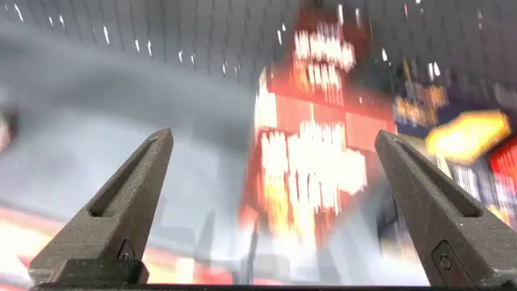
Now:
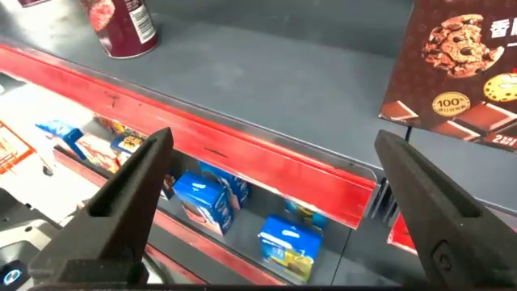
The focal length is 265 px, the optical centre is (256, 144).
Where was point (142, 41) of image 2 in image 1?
out of view
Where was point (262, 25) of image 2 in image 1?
[138, 116]
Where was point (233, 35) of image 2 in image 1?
[108, 128]
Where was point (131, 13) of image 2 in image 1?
out of view
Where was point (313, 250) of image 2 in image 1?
out of view
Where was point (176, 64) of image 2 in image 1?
[43, 168]
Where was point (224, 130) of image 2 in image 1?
hidden
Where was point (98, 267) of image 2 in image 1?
on the gripper
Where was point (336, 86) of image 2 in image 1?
[205, 189]
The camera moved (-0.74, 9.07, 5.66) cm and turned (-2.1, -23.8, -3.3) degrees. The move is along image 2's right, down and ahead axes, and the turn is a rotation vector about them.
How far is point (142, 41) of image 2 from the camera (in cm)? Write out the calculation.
In image 1: out of view, so can't triangulate
Depth ≈ 29.2 cm
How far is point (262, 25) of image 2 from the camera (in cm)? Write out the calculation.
In image 1: (138, 116)
Lens distortion: small
Without the rotation = (138, 116) rotated by (2.1, 23.8, 3.3) degrees = (257, 106)
Shift in y = 106 - 25 = 81 px
Pixels from centre = 106 - 144 = -38 px
Depth = (focal length × move down - pixels from centre × move ahead) / shift = (265 × 9.07 - (-38) × 5.66) / 81 = (2403.55 - (-215.08)) / 81 = 2618.63 / 81 = 32.3 cm
